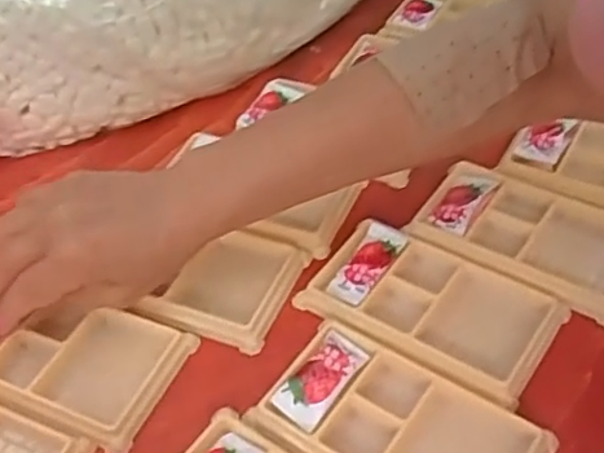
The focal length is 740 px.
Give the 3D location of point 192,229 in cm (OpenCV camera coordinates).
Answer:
(-6.1, 0.2, 40.7)

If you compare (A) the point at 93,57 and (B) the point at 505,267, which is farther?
(A) the point at 93,57

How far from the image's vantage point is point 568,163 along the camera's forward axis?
49.3cm

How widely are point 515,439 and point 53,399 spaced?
0.796 ft

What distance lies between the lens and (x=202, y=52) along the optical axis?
53.8 centimetres

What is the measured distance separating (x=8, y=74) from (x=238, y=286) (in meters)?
0.221

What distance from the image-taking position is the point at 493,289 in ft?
1.390

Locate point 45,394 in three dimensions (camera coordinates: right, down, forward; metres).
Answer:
(-0.139, 0.091, 0.395)

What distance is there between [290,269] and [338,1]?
0.896ft

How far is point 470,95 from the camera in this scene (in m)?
0.395

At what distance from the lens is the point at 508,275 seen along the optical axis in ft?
1.402

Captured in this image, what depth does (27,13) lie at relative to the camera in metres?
0.480

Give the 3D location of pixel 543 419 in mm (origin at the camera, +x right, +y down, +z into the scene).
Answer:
(123, 98, 371)

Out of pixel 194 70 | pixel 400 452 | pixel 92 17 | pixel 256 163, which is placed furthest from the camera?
pixel 194 70

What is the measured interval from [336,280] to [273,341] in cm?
5.4

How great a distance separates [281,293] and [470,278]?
0.111 meters

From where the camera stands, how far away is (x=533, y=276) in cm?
42.6

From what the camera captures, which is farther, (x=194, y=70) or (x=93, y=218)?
(x=194, y=70)

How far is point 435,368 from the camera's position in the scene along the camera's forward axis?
387mm

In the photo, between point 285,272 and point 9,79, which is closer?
point 285,272

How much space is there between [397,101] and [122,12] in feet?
0.683

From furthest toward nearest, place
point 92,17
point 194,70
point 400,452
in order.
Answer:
point 194,70 → point 92,17 → point 400,452

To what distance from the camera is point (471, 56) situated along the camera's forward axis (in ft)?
1.280
